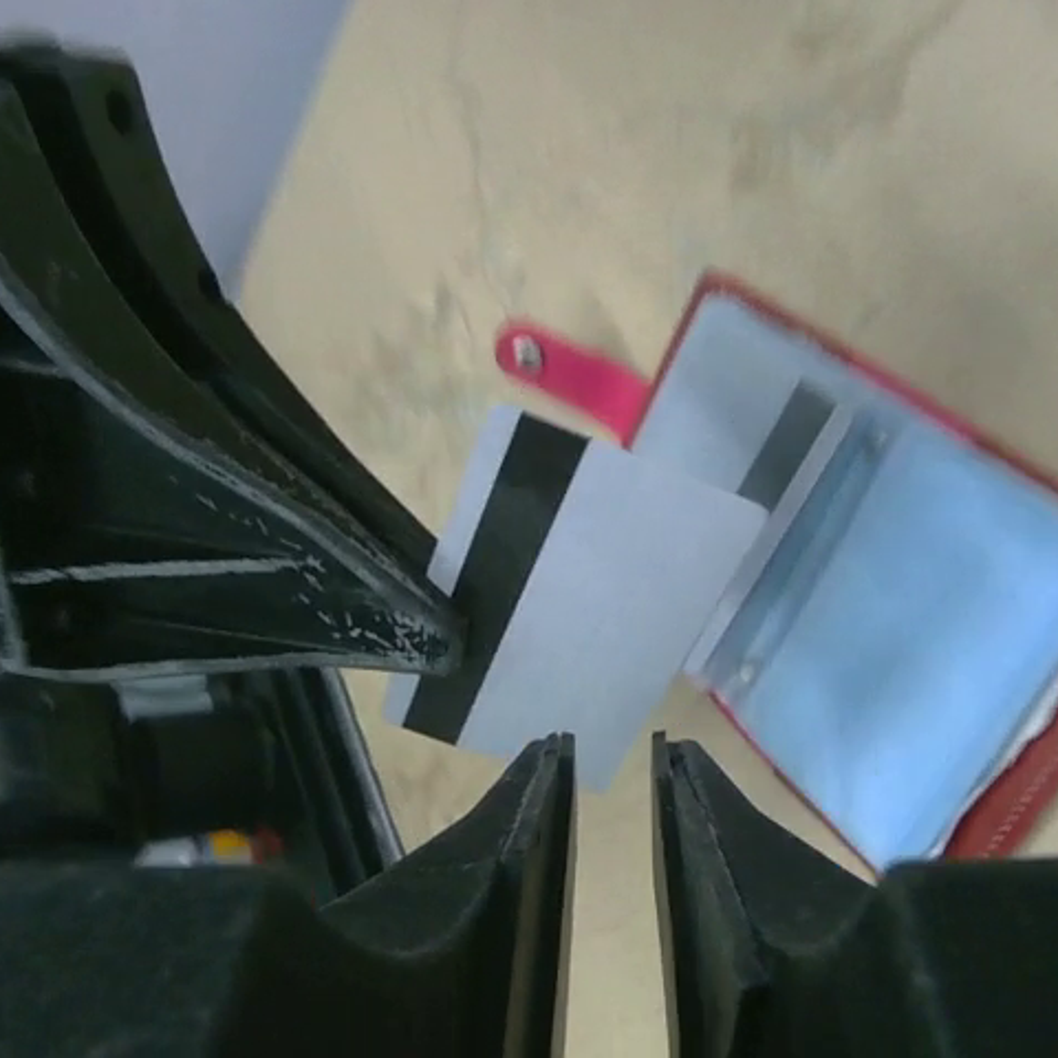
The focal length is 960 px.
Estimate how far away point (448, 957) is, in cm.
4.5
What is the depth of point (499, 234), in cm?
36.4
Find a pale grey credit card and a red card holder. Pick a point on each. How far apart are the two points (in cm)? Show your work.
Pale grey credit card: at (594, 545), depth ≈ 17.7 cm
Red card holder: at (549, 362), depth ≈ 31.5 cm
Difference in the image plane ≈ 6.3 cm
Depth difference = 31.5 - 17.7 = 13.8 cm
Straight-line distance = √(difference in the image plane² + depth difference²) = √(6.3² + 13.8²) = 15.2 cm
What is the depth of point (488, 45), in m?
0.37
